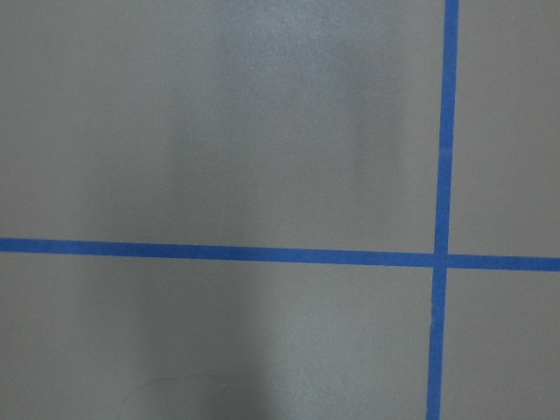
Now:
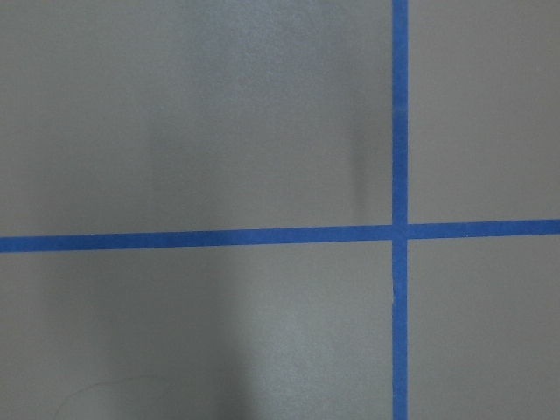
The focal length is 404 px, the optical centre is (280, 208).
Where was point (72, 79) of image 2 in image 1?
[163, 110]
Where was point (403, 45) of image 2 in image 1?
[451, 97]
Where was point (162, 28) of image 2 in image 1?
[243, 72]
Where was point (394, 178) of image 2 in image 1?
[437, 212]
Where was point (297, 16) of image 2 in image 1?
[360, 67]
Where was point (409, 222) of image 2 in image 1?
[449, 252]
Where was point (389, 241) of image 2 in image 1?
[430, 268]
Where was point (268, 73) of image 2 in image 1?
[332, 115]
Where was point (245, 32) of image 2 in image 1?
[314, 79]
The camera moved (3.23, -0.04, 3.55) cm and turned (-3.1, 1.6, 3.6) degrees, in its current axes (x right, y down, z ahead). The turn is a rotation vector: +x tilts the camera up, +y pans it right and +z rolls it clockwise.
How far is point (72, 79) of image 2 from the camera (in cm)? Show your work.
In image 1: (163, 110)
Lens distortion: small
Without the rotation = (163, 110) rotated by (3.1, -1.6, -3.6) degrees = (142, 94)
Disparity in x = 142 - 72 = 70 px
Pixels from centre = 142 - 280 = -138 px
Depth = (focal length * move right - pixels from centre * move ahead) / disparity = (404 * 3.23 - (-138) * 3.55) / 70 = (1304.92 - (-489.9)) / 70 = 1794.82 / 70 = 25.6 cm
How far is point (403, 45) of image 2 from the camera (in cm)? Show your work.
In image 1: (451, 97)
Lens distortion: small
Without the rotation = (451, 97) rotated by (3.1, -1.6, -3.6) degrees = (433, 64)
Disparity in x = 433 - 403 = 30 px
Pixels from centre = 433 - 280 = 153 px
Depth = (focal length * move right - pixels from centre * move ahead) / disparity = (404 * 3.23 - 153 * 3.55) / 30 = (1304.92 - 543.15) / 30 = 761.77 / 30 = 25.4 cm
